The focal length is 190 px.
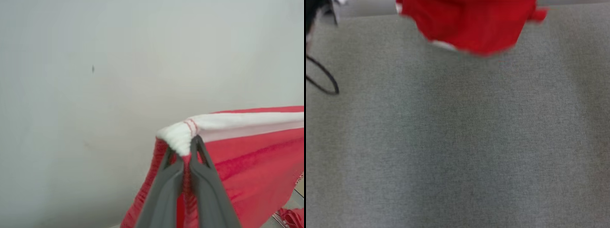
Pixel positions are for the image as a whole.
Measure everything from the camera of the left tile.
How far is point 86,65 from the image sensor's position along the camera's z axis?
12.21 inches

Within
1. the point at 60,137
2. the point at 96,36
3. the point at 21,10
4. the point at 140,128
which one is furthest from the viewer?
the point at 140,128

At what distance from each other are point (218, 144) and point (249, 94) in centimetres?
42.7

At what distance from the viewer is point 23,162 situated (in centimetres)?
34.8

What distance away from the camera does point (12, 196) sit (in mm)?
373

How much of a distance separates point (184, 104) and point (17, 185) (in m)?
0.354

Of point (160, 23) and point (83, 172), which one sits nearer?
point (160, 23)

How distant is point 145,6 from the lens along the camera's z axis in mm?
299

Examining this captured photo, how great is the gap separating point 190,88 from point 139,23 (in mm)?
166

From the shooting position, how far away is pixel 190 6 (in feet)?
1.057

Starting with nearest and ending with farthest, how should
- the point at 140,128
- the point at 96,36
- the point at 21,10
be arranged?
the point at 21,10 < the point at 96,36 < the point at 140,128

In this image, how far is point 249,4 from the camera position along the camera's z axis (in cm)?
35.5

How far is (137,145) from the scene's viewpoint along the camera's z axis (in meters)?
0.427

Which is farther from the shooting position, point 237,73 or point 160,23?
point 237,73

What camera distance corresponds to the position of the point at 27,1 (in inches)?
9.88

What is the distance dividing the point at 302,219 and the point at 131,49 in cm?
61.3

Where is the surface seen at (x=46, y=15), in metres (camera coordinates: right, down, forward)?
(-0.133, -0.125, 0.265)

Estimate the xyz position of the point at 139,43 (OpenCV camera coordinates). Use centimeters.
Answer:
(-1.8, -11.6, 32.4)

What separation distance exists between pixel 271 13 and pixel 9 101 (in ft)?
1.681

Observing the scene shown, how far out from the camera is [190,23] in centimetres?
33.7

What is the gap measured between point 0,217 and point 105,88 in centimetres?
33.0

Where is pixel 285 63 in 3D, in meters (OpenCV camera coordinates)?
(0.376, -0.146, 0.484)

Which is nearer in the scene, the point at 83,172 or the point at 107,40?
the point at 107,40
